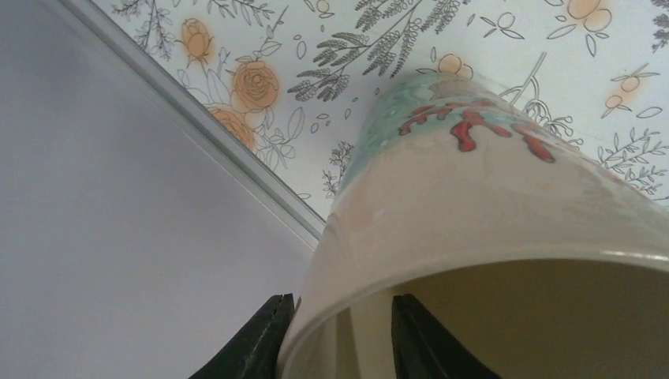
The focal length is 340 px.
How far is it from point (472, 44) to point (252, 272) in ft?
0.632

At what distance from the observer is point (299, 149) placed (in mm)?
206

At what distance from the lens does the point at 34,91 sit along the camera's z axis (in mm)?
198

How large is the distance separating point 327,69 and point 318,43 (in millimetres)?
14

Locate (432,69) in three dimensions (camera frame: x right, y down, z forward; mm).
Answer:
(48, -58, 168)

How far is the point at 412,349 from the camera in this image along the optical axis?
0.227ft

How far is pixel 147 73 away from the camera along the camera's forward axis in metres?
0.219

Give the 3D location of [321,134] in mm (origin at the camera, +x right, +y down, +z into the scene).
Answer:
(-8, -31, 198)

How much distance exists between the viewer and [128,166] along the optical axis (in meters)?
0.215

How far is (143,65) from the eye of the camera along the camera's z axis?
0.216 m

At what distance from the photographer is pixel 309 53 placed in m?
0.176

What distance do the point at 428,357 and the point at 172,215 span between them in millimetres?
202

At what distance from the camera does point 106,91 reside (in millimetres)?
218

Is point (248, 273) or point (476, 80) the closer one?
point (476, 80)

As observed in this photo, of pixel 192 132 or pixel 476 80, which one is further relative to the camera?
pixel 192 132

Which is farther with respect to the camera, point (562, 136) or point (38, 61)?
point (38, 61)

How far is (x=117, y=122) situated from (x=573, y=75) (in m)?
0.258

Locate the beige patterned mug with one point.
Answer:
(489, 189)
